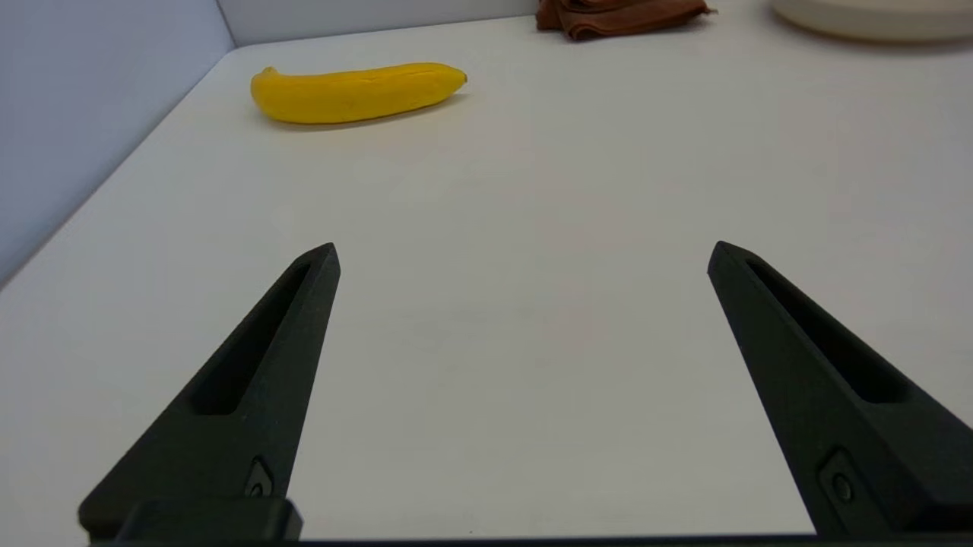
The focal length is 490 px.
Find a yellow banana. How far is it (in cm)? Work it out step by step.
Pixel: (339, 97)
Edge pixels: (252, 96), (454, 91)
Size in pixels = sqrt((454 - 252)**2 + (96 - 91)**2) = 202 px
True size ~ 16.8 cm
Distance from the camera = focal length * true size / size in pixels = 490 * 16.8 / 202 = 40.8 cm
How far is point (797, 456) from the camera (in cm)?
8.6
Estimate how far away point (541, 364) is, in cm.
21.0
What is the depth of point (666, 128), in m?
0.349
